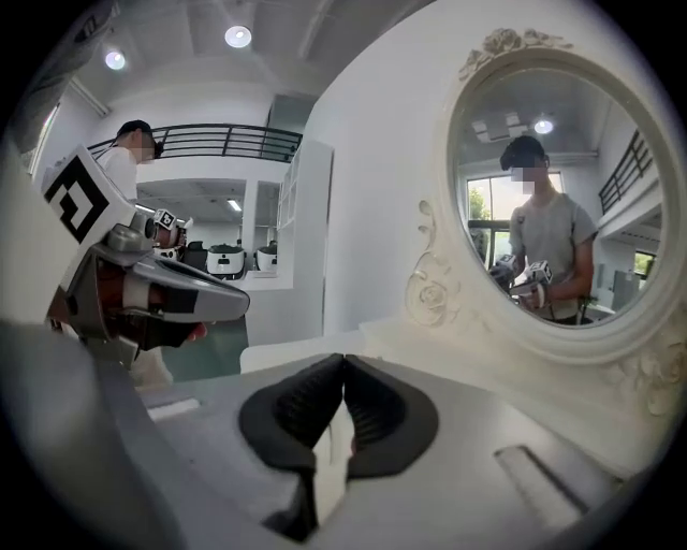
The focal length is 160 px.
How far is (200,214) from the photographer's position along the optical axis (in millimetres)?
3294

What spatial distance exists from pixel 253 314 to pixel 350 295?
699mm

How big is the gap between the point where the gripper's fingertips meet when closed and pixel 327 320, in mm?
1107

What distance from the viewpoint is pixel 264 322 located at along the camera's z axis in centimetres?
107.0

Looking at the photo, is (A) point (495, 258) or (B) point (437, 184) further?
(B) point (437, 184)

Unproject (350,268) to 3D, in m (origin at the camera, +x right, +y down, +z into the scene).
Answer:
(0.032, -0.045, 0.857)

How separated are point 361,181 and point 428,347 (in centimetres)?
76.0

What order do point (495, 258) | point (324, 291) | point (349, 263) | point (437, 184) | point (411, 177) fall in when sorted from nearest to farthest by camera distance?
point (495, 258) < point (437, 184) < point (411, 177) < point (349, 263) < point (324, 291)

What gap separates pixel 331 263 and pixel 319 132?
169.1 centimetres

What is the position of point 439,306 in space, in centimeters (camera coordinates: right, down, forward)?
(21.2, 6.7, 32.8)

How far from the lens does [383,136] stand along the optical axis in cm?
52.8

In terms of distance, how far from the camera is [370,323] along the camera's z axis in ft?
1.331

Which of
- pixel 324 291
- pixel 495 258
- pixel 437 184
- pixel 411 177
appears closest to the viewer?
pixel 495 258

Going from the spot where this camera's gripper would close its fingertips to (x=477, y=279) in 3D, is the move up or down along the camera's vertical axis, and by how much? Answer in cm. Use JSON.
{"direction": "up", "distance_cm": 4.7}

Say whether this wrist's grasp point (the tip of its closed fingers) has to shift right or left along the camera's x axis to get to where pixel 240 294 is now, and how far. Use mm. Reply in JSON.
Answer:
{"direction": "left", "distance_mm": 90}

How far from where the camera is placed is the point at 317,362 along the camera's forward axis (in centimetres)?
9.6

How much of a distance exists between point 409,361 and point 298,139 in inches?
164.32

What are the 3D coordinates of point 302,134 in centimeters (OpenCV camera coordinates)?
(-92.1, -308.6, 280.4)

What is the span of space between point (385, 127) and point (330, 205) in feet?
2.316

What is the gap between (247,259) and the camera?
104.33 inches

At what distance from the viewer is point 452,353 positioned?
10.57 inches

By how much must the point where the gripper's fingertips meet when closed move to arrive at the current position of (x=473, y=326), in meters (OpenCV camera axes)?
(0.263, 0.045, 0.158)

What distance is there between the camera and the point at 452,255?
0.297 m

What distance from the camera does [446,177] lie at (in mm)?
290

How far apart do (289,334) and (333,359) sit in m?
1.218

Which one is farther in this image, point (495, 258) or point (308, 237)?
point (308, 237)

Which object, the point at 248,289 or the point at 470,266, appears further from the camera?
the point at 248,289
